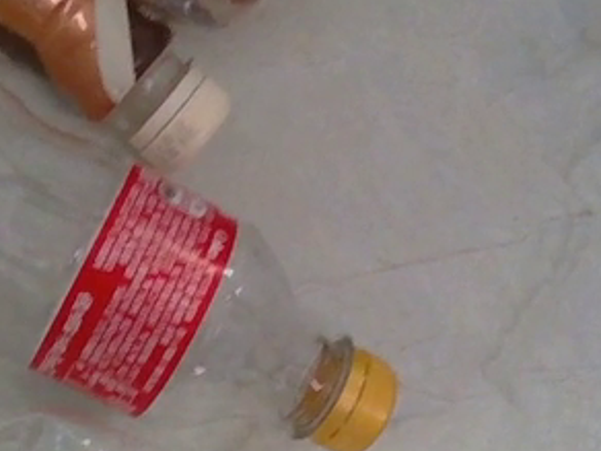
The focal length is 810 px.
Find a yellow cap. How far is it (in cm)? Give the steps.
Pixel: (361, 410)
Endpoints: (339, 396), (387, 421)
Span in pixels = sqrt((387 - 339)^2 + (421 - 396)^2) = 54 px
Physical span: about 1.5 cm
Depth = focal length * physical span / span in pixels = 810 * 1.5 / 54 = 22.5 cm
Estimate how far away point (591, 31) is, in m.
0.348
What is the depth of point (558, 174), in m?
0.321
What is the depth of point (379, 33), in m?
0.310
